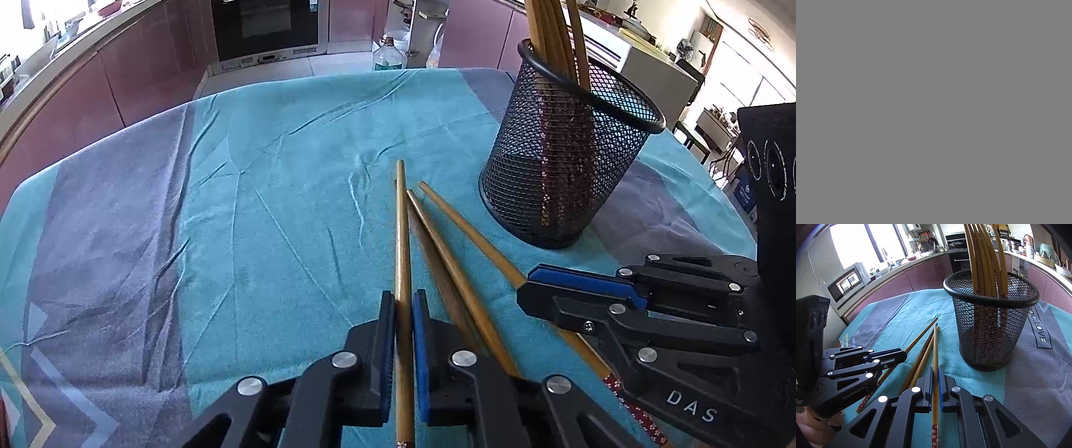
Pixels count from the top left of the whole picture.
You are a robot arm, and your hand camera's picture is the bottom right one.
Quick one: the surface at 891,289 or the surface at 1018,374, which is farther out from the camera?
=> The surface at 891,289.
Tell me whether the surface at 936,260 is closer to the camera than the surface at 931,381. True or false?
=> False.
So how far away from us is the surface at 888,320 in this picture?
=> 258 mm.
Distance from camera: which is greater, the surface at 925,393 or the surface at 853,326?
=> The surface at 853,326.
